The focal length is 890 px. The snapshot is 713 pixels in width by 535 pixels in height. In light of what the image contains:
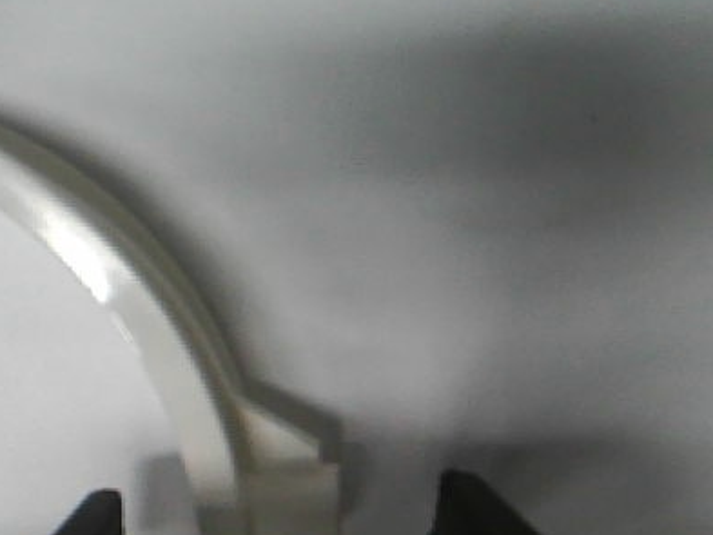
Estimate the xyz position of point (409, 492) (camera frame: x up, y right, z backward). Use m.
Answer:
(-0.032, 0.007, -0.125)

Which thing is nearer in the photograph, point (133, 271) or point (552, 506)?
point (133, 271)

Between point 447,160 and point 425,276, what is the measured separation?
16 millimetres

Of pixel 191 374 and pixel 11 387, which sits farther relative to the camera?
pixel 11 387

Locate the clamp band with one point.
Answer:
(107,283)

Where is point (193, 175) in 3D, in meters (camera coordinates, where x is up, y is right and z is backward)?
(0.013, -0.022, -0.122)

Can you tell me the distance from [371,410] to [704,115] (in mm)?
57

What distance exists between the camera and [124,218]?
11.4 cm

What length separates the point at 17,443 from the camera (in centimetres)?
13.0

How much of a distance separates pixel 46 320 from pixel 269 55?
5.0cm

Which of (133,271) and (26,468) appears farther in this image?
(26,468)

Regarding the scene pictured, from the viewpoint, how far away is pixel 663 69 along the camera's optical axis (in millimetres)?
119

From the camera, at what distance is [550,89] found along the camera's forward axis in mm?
119

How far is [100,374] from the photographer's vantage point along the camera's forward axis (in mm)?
129

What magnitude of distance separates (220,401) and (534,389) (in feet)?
0.141

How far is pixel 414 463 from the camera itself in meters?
0.125

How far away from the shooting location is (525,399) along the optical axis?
124 millimetres

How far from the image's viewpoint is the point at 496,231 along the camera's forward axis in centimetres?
12.1
